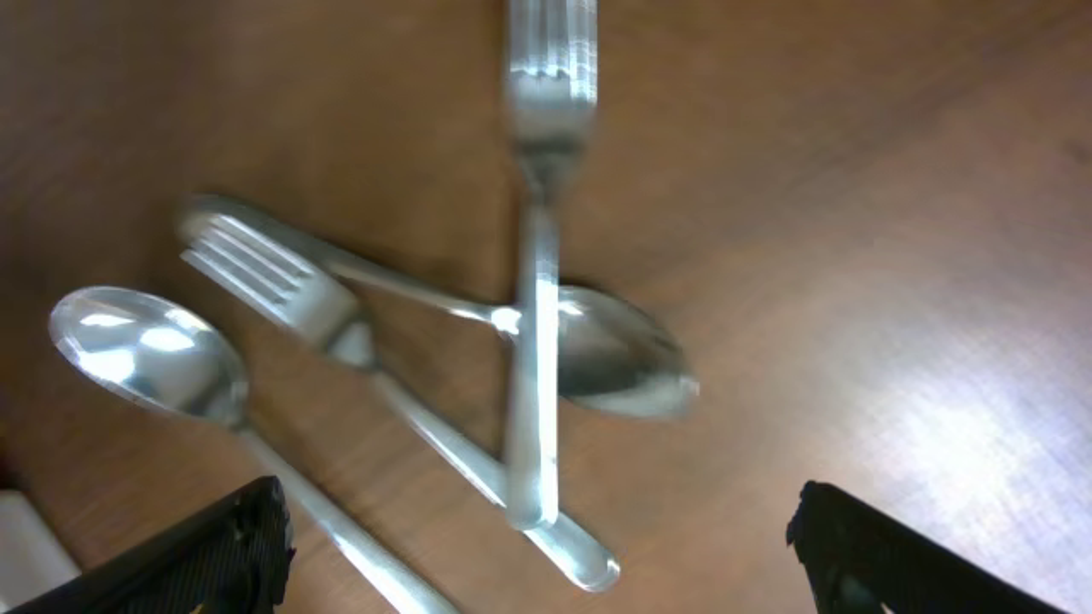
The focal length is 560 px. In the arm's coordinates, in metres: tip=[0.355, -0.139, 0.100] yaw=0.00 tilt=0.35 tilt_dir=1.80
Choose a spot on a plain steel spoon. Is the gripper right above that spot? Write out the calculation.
Plain steel spoon: pixel (623, 369)
Where the gripper would land: (566, 381)
Gap right in the image ≈ 0.019 m
Gap up in the image ≈ 0.006 m
Image right, in the arm's axes = (cos(yaw), sin(yaw)) = (cos(0.00), sin(0.00)) = (1.000, 0.000)
Image up, in the arm's axes = (-sin(yaw), cos(yaw)) = (0.000, 1.000)
Move = gap right * image right + gap up * image up = 0.019 * (1.000, 0.000) + 0.006 * (0.000, 1.000) = (0.019, 0.006) m
New position = tip + move = (0.355, -0.139) + (0.019, 0.006) = (0.374, -0.133) m
Distance to move = sqrt(0.019^2 + 0.006^2) = 0.01992 m
Lined up (within 0.02 m)? 0.01992 < 0.02, so yes
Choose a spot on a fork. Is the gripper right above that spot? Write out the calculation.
Fork: pixel (563, 104)
Where the gripper would land: (566, 381)
Gap right in the image ≈ -0.002 m
Gap up in the image ≈ 0.097 m
Image right, in the arm's axes = (cos(yaw), sin(yaw)) = (cos(0.00), sin(0.00)) = (1.000, 0.000)
Image up, in the arm's axes = (-sin(yaw), cos(yaw)) = (0.000, 1.000)
Move = gap right * image right + gap up * image up = -0.002 * (1.000, 0.000) + 0.097 * (0.000, 1.000) = (-0.002, 0.097) m
New position = tip + move = (0.355, -0.139) + (-0.002, 0.097) = (0.353, -0.042) m
Distance to move = sqrt((-0.002)^2 + 0.097^2) = 0.097 m
Lined up (within 0.02 m)? 0.097 >= 0.02, so no
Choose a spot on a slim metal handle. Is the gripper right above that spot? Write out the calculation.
Slim metal handle: pixel (400, 585)
Where the gripper would land: (566, 381)
Gap right in the image ≈ -0.065 m
Gap up in the image ≈ -0.087 m
Image right, in the arm's axes = (cos(yaw), sin(yaw)) = (cos(0.00), sin(0.00)) = (1.000, 0.000)
Image up, in the arm's axes = (-sin(yaw), cos(yaw)) = (0.000, 1.000)
Move = gap right * image right + gap up * image up = -0.065 * (1.000, 0.000) + (-0.087) * (0.000, 1.000) = (-0.065, -0.087) m
New position = tip + move = (0.355, -0.139) + (-0.065, -0.087) = (0.290, -0.226) m
Distance to move = sqrt((-0.065)^2 + (-0.087)^2) = 0.109 m
Lined up (within 0.02 m)? 0.109 >= 0.02, so no
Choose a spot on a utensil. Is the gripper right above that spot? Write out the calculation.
Utensil: pixel (142, 347)
Where the gripper would land: (566, 381)
Gap right in the image ≈ -0.146 m
Gap up in the image ≈ 0.011 m
Image right, in the arm's axes = (cos(yaw), sin(yaw)) = (cos(0.00), sin(0.00)) = (1.000, 0.000)
Image up, in the arm's axes = (-sin(yaw), cos(yaw)) = (0.000, 1.000)
Move = gap right * image right + gap up * image up = -0.146 * (1.000, 0.000) + 0.011 * (0.000, 1.000) = (-0.146, 0.011) m
New position = tip + move = (0.355, -0.139) + (-0.146, 0.011) = (0.209, -0.128) m
Distance to move = sqrt((-0.146)^2 + 0.011^2) = 0.146 m
Lined up (within 0.02 m)? 0.146 >= 0.02, so no
